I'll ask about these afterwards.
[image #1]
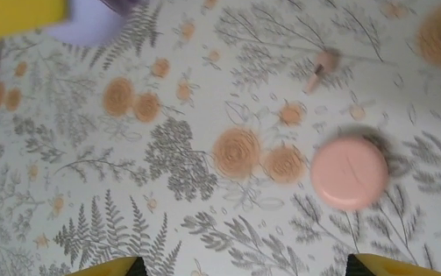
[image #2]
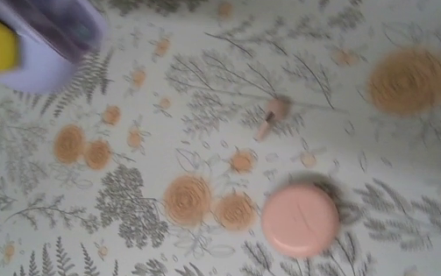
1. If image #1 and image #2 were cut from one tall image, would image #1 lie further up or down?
down
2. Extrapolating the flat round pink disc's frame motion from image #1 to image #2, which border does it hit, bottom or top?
bottom
